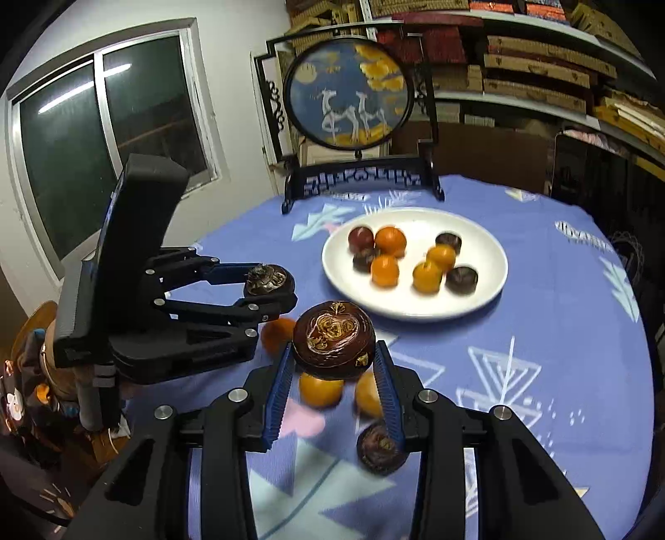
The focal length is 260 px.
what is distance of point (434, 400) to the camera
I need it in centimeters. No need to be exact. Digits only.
7
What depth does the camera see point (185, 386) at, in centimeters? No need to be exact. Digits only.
24
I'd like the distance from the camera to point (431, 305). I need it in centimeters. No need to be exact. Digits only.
28
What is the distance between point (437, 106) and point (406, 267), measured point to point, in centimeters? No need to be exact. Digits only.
117
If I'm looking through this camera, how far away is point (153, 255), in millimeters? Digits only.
92
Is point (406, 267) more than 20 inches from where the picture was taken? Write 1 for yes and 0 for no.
0
